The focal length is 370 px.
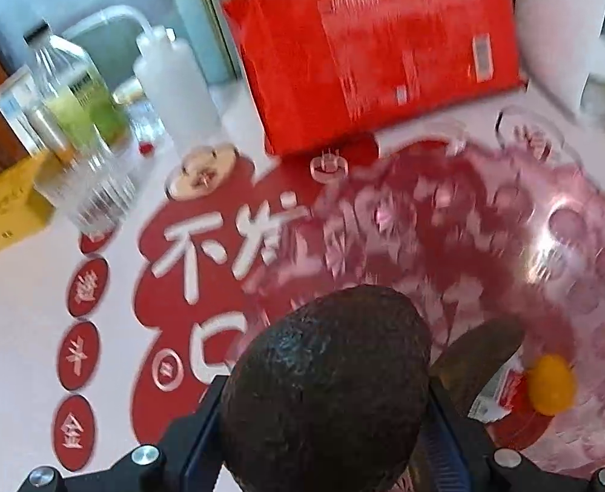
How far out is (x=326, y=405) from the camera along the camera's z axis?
7.9 centimetres

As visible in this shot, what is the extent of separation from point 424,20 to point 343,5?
0.074 meters

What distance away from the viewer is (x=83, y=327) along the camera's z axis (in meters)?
0.282

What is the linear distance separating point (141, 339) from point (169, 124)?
0.743 ft

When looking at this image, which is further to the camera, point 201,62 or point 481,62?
point 201,62

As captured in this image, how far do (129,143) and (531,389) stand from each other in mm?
461

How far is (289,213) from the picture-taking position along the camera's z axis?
0.303m

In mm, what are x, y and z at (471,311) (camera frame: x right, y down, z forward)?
(113, 42, 228)

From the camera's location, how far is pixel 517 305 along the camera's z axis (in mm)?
221

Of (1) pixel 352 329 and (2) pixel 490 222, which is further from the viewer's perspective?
(2) pixel 490 222

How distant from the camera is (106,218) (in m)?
0.335

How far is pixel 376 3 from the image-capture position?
0.247 m

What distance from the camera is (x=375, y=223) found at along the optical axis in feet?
0.761

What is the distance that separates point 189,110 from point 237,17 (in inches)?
5.43

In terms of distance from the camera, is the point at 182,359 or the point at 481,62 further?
the point at 481,62

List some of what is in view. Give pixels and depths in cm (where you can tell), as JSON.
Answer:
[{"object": "pink glass bowl", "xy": [475, 243]}, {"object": "small orange fruit", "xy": [551, 383], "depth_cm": 16.6}, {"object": "worktop", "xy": [21, 304], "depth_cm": 31.6}, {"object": "red-and-white packet", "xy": [502, 395], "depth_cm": 19.1}, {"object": "dark avocado", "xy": [327, 404], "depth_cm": 7.9}]

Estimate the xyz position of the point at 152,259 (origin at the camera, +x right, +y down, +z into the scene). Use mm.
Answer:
(-131, 9, 306)

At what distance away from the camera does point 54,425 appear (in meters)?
0.236
